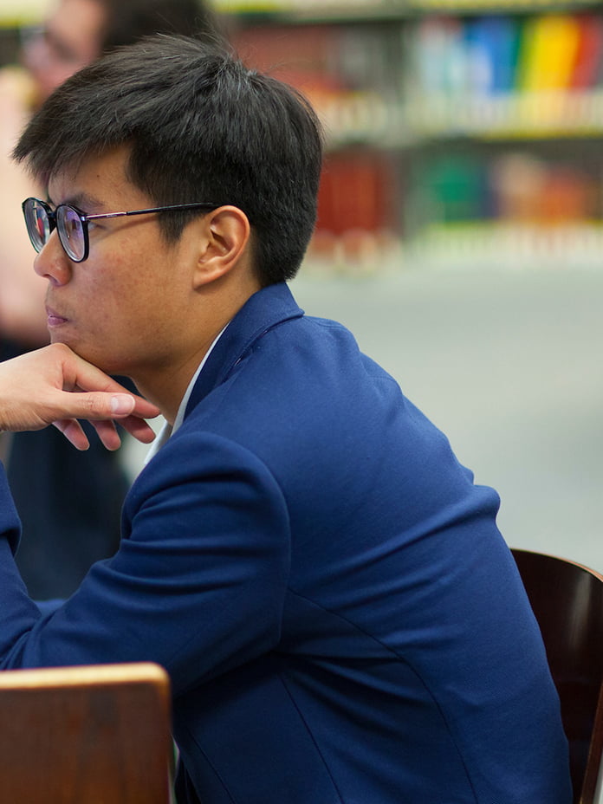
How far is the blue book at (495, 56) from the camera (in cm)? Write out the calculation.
Opposite edges: (491, 17), (491, 95)
Physical span ≈ 20.3 cm
Span in pixels = 95 - 17 = 78 px
Focal length ≈ 3900 px
Depth = focal length * physical span / span in pixels = 3900 * 20.3 / 78 = 1015.0 cm
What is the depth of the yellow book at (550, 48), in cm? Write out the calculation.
Opposite edges: (550, 14), (550, 91)
Physical span ≈ 19.8 cm
Span in pixels = 91 - 14 = 77 px
Depth = focal length * physical span / span in pixels = 3900 * 19.8 / 77 = 1002.9 cm
